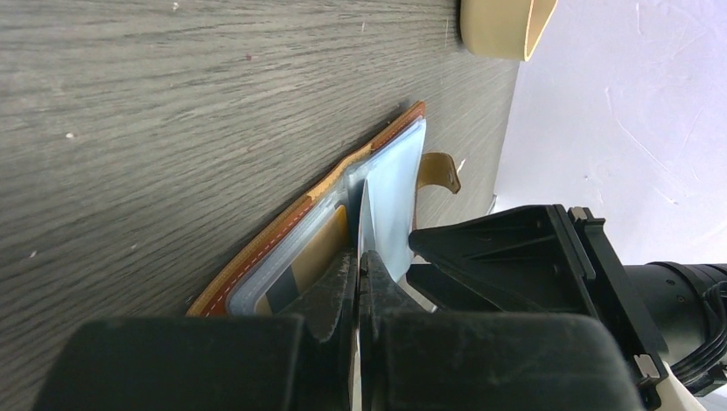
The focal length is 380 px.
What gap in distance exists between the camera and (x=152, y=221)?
0.270 feet

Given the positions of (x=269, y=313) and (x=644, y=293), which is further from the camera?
(x=644, y=293)

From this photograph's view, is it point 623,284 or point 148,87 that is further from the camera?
point 623,284

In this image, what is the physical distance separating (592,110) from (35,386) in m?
0.650

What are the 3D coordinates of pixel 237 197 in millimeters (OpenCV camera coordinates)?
(-35, -2, 104)

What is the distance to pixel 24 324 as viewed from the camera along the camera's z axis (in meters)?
0.065

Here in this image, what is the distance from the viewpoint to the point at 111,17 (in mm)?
66

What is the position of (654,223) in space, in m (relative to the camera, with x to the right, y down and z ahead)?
(0.449, 0.028, 0.579)

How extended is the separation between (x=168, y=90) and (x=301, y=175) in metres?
0.055

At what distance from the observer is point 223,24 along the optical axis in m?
0.086

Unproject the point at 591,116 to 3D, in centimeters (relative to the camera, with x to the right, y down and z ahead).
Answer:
(33.7, -13.1, 55.6)

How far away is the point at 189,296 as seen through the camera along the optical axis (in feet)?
0.317

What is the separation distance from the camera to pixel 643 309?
6.39 inches

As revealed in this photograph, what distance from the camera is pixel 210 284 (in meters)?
0.101

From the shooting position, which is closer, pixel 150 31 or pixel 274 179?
pixel 150 31

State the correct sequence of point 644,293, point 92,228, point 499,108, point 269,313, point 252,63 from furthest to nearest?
point 499,108, point 644,293, point 269,313, point 252,63, point 92,228

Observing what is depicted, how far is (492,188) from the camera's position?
24.38 inches

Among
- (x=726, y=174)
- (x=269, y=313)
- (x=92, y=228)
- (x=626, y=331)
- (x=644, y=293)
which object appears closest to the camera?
(x=92, y=228)

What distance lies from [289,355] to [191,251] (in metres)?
0.071

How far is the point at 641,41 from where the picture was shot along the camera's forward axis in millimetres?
497

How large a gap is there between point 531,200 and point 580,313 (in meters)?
0.526

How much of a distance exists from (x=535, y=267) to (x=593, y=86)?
1.549 ft

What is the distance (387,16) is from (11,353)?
15.4 centimetres
